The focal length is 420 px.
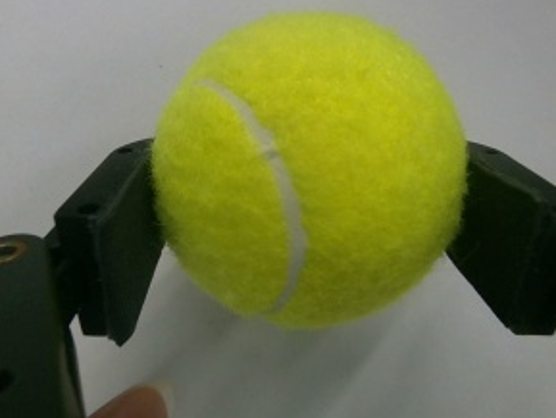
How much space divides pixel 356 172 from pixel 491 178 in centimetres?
3.5

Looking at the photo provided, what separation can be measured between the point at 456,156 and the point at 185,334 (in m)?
0.090

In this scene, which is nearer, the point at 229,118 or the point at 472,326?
the point at 229,118

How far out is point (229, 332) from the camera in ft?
0.417

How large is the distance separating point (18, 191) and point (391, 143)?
0.121 metres

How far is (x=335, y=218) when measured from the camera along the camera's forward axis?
0.077m

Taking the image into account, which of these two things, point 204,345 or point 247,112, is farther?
point 204,345

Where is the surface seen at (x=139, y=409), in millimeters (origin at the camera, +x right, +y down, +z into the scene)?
(-33, 48, 100)

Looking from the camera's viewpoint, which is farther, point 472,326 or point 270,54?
point 472,326

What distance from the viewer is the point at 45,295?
6.3 centimetres

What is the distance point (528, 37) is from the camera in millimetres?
190

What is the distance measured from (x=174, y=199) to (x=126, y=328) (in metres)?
0.028

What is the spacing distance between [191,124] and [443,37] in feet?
0.486

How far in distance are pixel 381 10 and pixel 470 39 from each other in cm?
4.1

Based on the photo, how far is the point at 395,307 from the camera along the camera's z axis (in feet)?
0.446

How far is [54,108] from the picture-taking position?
0.148 meters

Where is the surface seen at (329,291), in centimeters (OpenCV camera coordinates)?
(1.0, 1.7, 8.4)

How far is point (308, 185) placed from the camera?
0.076 metres

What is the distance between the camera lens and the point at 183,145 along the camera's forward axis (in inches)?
3.29

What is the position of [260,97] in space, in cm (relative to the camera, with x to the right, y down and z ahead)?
(-0.3, -2.0, 7.6)

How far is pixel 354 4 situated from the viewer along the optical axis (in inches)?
7.25
